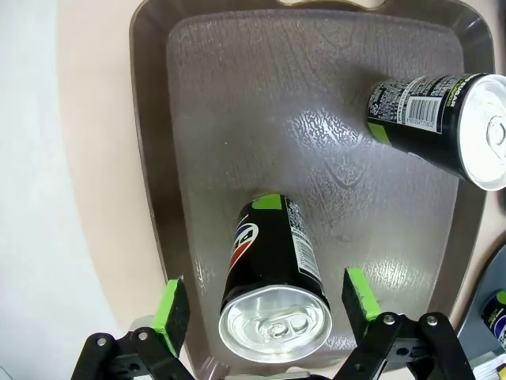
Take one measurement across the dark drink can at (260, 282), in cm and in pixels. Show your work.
Physical span ≈ 4.7 cm
Endpoints: (223, 293), (317, 267)
Apparent span = √((317 − 223)² + (293 − 267)²) = 98 px
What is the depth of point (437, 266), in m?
0.252
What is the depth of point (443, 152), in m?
0.106
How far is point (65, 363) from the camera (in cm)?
34.0
